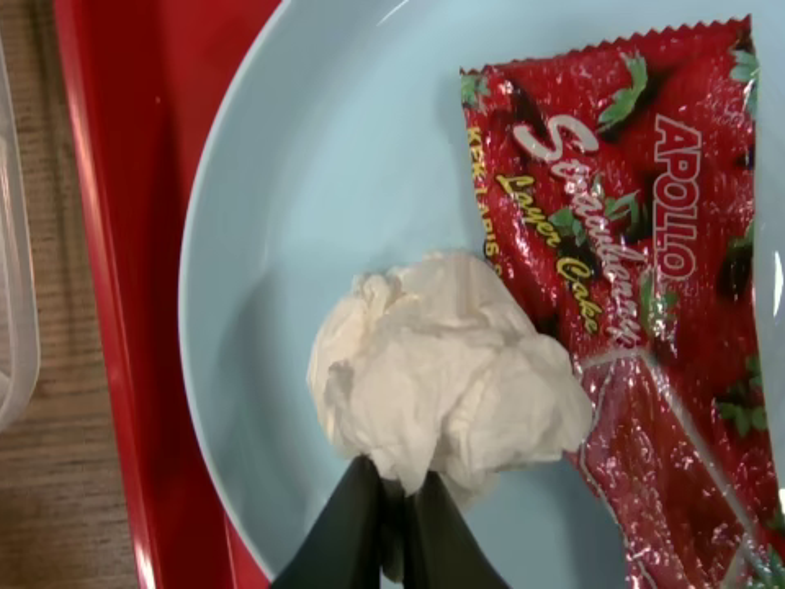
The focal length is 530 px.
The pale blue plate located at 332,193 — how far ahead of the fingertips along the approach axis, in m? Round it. The pale blue plate located at 332,193 is 0.04 m ahead.
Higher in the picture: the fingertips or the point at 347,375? In the picture, the point at 347,375 appears higher than the fingertips.
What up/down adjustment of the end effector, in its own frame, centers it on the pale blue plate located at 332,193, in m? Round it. The gripper's vertical error to the pale blue plate located at 332,193, expressed in its own frame, is 0.04 m up.
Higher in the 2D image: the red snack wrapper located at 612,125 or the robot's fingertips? In the 2D image, the red snack wrapper located at 612,125 appears higher than the robot's fingertips.
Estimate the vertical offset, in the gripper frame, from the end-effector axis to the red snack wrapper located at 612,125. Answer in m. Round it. The up/down move of the end effector in its own frame that lines it up with the red snack wrapper located at 612,125 is 0.06 m up.
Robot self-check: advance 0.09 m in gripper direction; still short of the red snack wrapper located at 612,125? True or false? false
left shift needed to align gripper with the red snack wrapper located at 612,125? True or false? false
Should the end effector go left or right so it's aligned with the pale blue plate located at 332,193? The pale blue plate located at 332,193? left.
